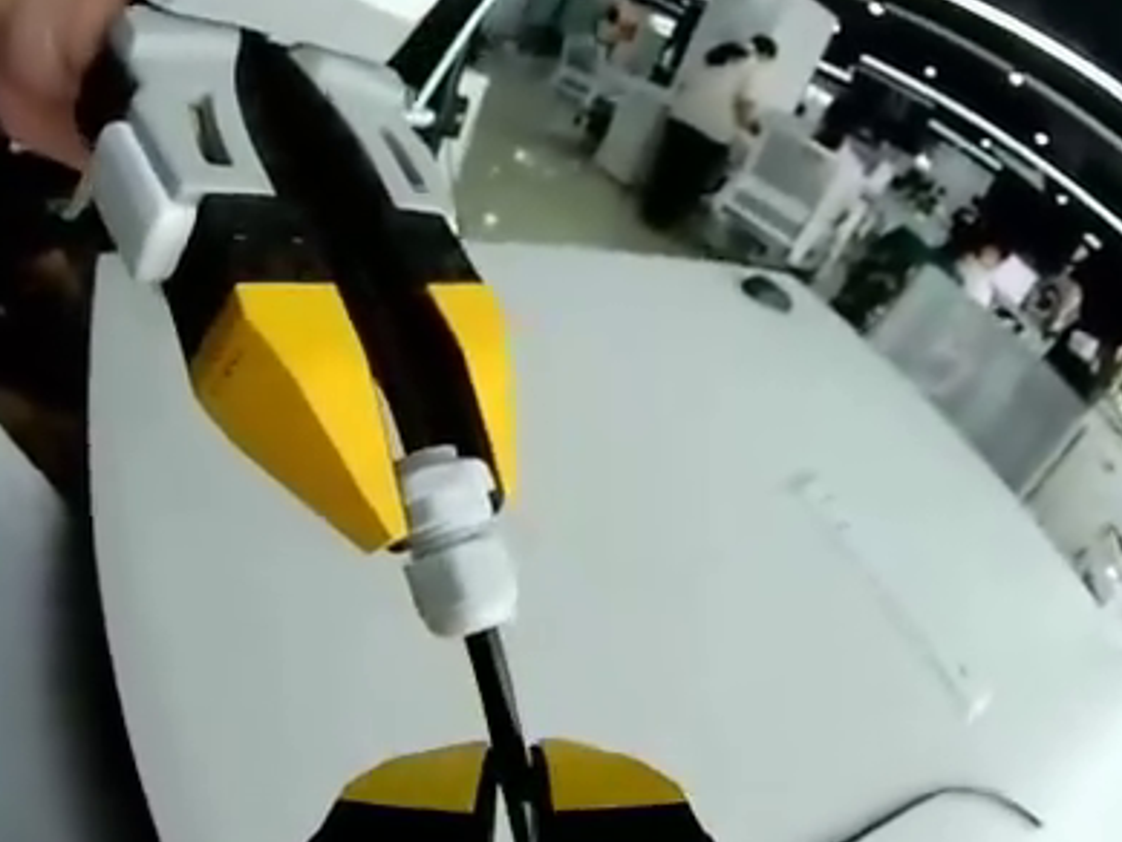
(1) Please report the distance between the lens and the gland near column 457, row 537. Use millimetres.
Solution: Approximately 104 mm.
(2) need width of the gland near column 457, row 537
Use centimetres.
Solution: Approximately 1.7 cm.
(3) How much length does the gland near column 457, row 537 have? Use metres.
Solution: Approximately 0.033 m.
